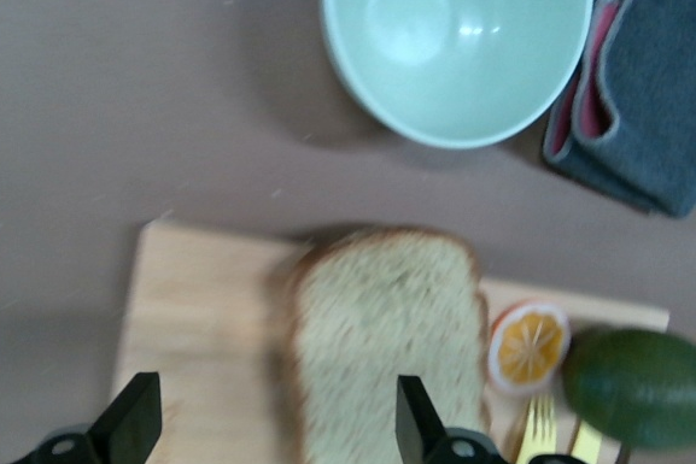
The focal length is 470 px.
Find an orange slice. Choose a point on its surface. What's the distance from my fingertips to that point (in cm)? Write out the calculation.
Where the fingertips would meet: pixel (282, 391), depth: about 16.4 cm
Orange slice: pixel (531, 333), depth: about 27.3 cm
Ahead = object depth - fingertip depth = 27.3 - 16.4 = 10.9 cm
Right of the fingertips: about 13.9 cm
Down from the fingertips: about 0.6 cm
Total distance = sqrt(ahead^2 + right^2 + down^2) = sqrt(10.9^2 + 13.9^2 + 0.6^2) = 17.7 cm
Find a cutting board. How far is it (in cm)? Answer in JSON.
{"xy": [204, 315], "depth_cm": 22.9}
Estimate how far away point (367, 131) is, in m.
0.246
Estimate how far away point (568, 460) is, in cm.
10.0
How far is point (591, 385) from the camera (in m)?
0.251
